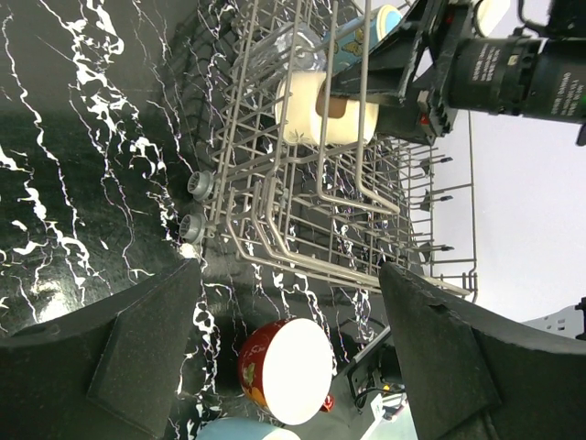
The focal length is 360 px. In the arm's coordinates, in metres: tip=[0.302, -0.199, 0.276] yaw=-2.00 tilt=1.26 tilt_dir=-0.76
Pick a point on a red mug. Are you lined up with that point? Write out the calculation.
Red mug: pixel (286, 364)
Going straight down, the gripper lands at: (89, 292)
Offset right in the image ≈ 0.180 m
Offset up in the image ≈ -0.069 m
Image right, in the arm's axes = (cos(yaw), sin(yaw)) = (cos(-2.00), sin(-2.00)) = (-0.416, -0.909)
Image up, in the arm's axes = (-sin(yaw), cos(yaw)) = (0.909, -0.416)
Move = offset right * image right + offset up * image up = 0.180 * (-0.416, -0.909) + (-0.069) * (0.909, -0.416) = (-0.138, -0.135) m
Target = tip + move = (0.302, -0.199) + (-0.138, -0.135) = (0.164, -0.334) m
Distance to move = sqrt((-0.138)^2 + (-0.135)^2) = 0.193 m
Lined up (within 0.02 m)? 0.193 >= 0.02, so no
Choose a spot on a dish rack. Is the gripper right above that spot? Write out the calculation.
Dish rack: pixel (322, 211)
Going straight down, the gripper lands at: (89, 292)
Offset right in the image ≈ 0.317 m
Offset up in the image ≈ 0.145 m
Image right, in the arm's axes = (cos(yaw), sin(yaw)) = (cos(-2.00), sin(-2.00)) = (-0.416, -0.909)
Image up, in the arm's axes = (-sin(yaw), cos(yaw)) = (0.909, -0.416)
Move = offset right * image right + offset up * image up = 0.317 * (-0.416, -0.909) + 0.145 * (0.909, -0.416) = (0.000, -0.348) m
Target = tip + move = (0.302, -0.199) + (0.000, -0.348) = (0.302, -0.547) m
Distance to move = sqrt(0.000^2 + (-0.348)^2) = 0.348 m
Lined up (within 0.02 m)? 0.348 >= 0.02, so no
